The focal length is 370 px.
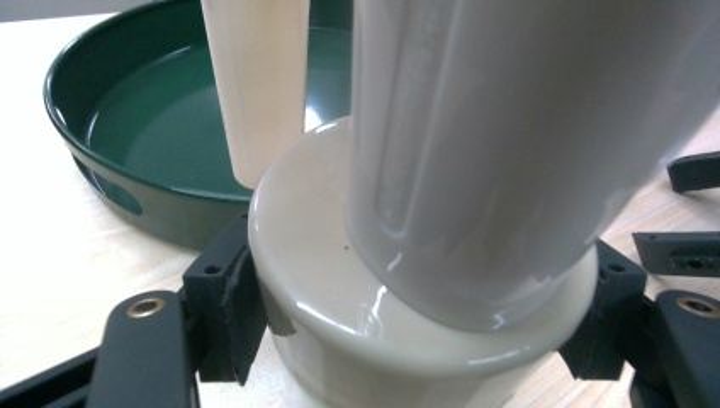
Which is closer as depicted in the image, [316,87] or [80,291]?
[80,291]

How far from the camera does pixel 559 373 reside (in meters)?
0.167

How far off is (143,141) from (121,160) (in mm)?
22

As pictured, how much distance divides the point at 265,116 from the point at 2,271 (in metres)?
0.195

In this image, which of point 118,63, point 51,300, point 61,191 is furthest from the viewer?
point 118,63

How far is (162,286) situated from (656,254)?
25.6 centimetres

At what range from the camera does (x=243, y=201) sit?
0.525ft

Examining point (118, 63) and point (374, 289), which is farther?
point (118, 63)

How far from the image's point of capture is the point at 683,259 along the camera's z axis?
0.183 meters

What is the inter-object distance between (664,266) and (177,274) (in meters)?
0.254

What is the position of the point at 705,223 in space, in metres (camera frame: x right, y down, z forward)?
(0.228, 0.013, 0.241)

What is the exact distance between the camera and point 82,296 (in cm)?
17.8

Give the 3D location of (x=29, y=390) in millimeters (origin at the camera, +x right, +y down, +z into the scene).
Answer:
(-50, 28, 55)

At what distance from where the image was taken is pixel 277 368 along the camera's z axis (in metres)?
0.161

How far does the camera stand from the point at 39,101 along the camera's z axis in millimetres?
286

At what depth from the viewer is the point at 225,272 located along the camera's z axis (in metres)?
0.069

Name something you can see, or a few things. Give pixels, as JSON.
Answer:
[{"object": "cream juicer", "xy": [408, 281]}]

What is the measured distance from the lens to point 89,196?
222mm
